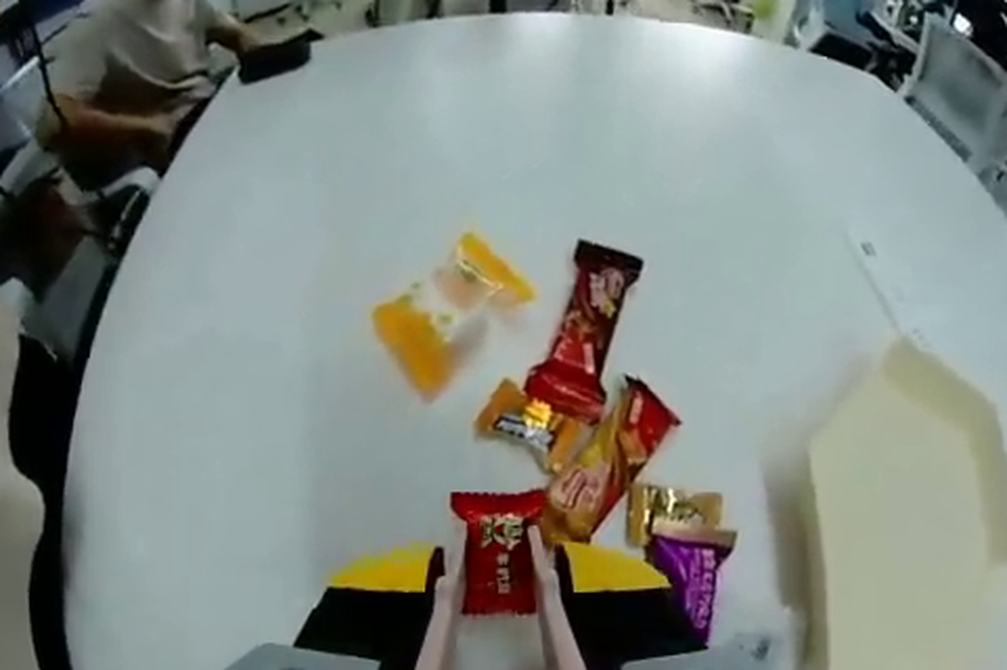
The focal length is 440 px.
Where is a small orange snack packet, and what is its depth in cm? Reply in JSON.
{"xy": [434, 325], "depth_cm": 20.2}
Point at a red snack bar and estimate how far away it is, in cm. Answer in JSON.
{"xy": [564, 382], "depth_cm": 19.6}
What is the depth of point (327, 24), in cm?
258.9
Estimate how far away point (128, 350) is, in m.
0.215
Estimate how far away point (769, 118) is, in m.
0.356
